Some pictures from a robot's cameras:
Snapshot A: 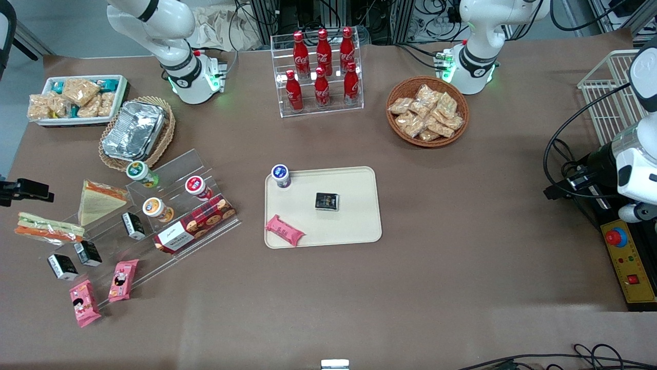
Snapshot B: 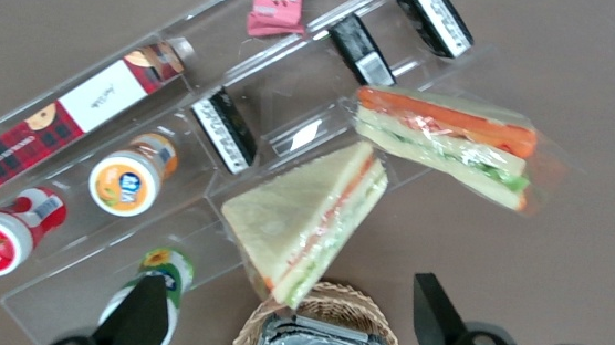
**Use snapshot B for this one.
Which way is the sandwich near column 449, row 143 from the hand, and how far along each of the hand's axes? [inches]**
Right: 4.0 inches; up: 1.0 inches; forward: 6.2 inches.

